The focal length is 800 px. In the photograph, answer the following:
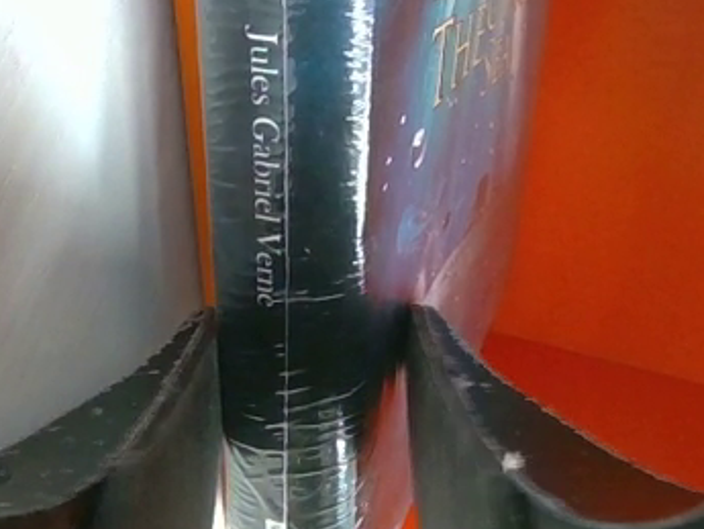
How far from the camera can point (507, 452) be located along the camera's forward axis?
0.277 feet

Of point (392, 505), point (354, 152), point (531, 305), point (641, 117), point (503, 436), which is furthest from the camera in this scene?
point (531, 305)

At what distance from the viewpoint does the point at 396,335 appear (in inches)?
5.75

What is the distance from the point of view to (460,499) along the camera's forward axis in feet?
0.292

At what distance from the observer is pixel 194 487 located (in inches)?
4.19

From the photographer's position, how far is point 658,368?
1.254 ft

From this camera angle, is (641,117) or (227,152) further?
(641,117)

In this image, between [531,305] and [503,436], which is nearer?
[503,436]

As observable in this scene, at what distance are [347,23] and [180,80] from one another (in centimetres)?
4.2

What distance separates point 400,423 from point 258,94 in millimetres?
83

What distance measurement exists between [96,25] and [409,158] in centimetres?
5.2

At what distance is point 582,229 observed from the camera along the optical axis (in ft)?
1.185

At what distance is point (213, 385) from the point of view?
0.121 m

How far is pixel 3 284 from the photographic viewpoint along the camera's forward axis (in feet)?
0.346

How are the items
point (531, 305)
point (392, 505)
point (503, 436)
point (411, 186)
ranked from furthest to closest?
point (531, 305), point (392, 505), point (411, 186), point (503, 436)

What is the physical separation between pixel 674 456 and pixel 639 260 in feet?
0.278

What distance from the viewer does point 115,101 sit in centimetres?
11.8

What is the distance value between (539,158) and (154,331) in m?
0.247

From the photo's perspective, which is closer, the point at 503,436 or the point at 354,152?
the point at 503,436

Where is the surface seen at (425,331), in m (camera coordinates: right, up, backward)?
(0.012, -0.011, -0.130)

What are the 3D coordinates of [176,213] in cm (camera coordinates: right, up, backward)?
(-3.1, 0.9, -14.1)

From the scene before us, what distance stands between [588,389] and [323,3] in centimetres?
31.4

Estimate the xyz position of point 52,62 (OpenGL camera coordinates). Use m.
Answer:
(-0.040, 0.027, -0.103)
